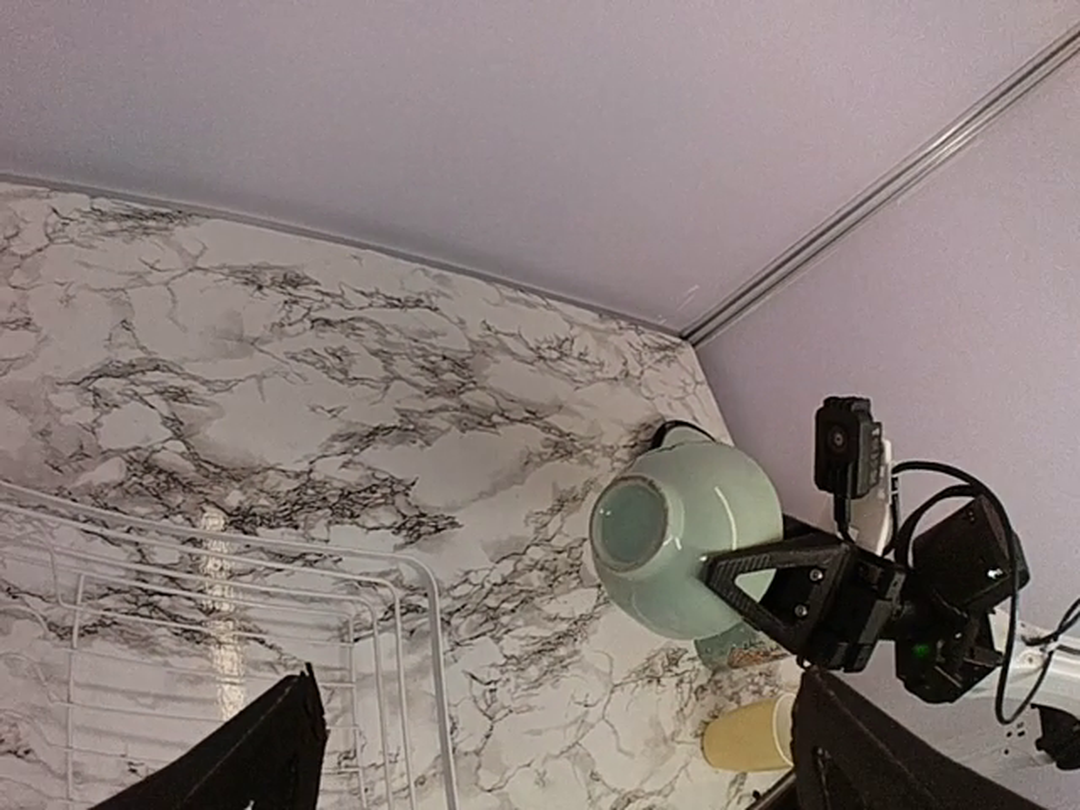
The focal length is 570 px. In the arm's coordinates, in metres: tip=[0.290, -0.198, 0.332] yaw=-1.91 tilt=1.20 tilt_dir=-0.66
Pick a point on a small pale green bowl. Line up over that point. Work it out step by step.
Small pale green bowl: at (672, 529)
Going straight down, the gripper lands at: (244, 739)
Gap right in the picture ~ 0.131 m
Gap up in the picture ~ 0.106 m
Picture right, in the arm's axes = (cos(yaw), sin(yaw)) = (cos(-1.91), sin(-1.91)) = (-0.333, -0.943)
Picture up, in the arm's axes = (-sin(yaw), cos(yaw)) = (0.943, -0.333)
Move = gap right * picture right + gap up * picture up = 0.131 * (-0.333, -0.943) + 0.106 * (0.943, -0.333) = (0.056, -0.159) m
Goal = tip + move = (0.290, -0.198) + (0.056, -0.159) = (0.346, -0.357) m
Distance to move = sqrt(0.056**2 + (-0.159)**2) = 0.169 m
Already lined up (within 0.02 m)? 0.169 >= 0.02, so no
